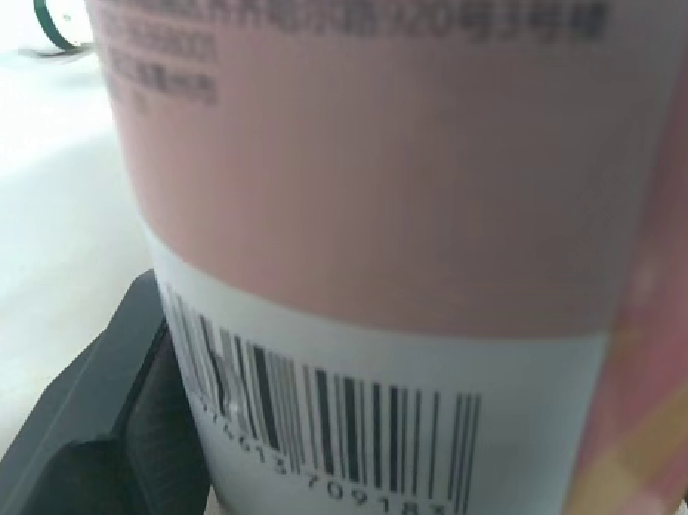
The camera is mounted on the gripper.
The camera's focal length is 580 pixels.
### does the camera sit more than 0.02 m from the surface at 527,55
yep

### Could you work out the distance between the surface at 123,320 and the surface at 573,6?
0.057 m

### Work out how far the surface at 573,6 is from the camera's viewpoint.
0.032 m

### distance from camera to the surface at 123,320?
0.068 m

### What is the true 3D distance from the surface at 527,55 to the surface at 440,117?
0.006 m

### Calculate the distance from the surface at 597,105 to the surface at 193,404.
0.049 m

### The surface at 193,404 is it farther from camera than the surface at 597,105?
yep

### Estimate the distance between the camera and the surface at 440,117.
0.036 m

